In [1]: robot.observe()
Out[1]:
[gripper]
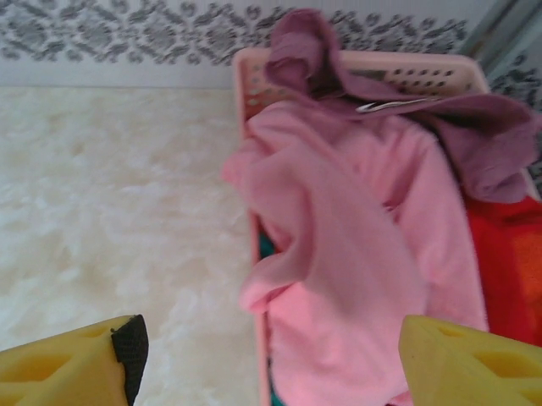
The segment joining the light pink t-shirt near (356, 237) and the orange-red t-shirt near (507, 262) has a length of 93 mm.
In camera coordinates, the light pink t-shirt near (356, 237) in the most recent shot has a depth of 171 mm.
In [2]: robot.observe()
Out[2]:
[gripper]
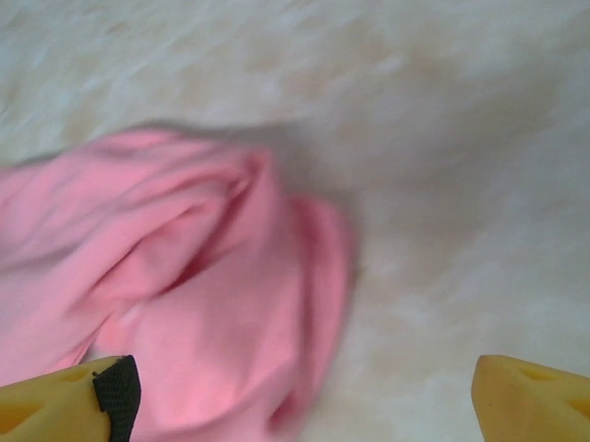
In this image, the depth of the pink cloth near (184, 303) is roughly 195 mm.
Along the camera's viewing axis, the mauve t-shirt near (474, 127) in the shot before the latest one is 204 mm out.
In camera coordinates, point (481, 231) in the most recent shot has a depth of 195 mm.
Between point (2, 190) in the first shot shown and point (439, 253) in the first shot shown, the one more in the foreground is point (439, 253) in the first shot shown.
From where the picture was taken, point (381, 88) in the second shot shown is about 238 mm away.
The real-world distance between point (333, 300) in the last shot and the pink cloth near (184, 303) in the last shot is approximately 76 mm.
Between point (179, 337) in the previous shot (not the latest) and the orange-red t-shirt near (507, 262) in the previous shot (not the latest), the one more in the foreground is the orange-red t-shirt near (507, 262) in the previous shot (not the latest).
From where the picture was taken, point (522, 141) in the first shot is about 173 mm away.
